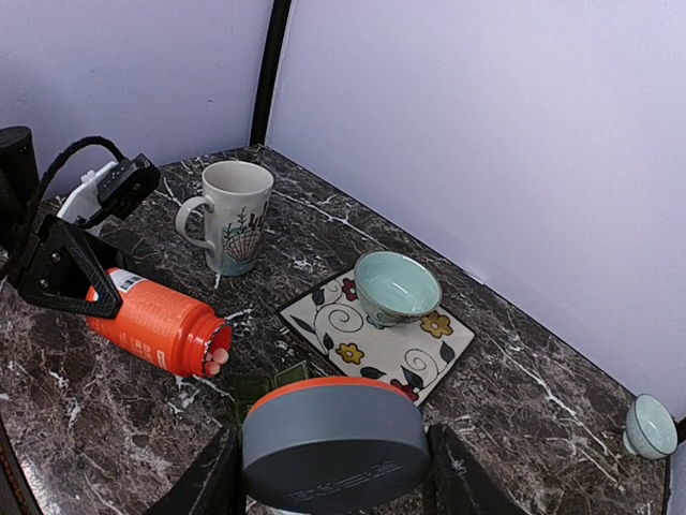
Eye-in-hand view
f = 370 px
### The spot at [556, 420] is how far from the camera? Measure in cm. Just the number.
41.8

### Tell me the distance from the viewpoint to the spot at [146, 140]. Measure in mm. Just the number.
690

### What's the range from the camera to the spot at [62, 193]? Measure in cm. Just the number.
58.5

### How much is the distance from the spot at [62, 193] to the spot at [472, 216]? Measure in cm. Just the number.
79.5

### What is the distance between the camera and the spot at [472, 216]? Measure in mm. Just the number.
638

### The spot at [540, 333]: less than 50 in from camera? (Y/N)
Y.

